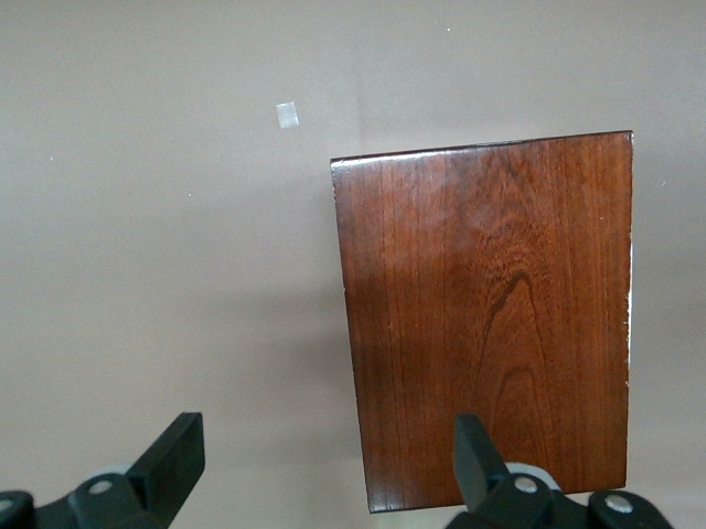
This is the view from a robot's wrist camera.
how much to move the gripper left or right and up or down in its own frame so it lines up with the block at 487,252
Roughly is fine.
right 12 centimeters, up 6 centimeters
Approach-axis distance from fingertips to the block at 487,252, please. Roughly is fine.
~21 centimeters
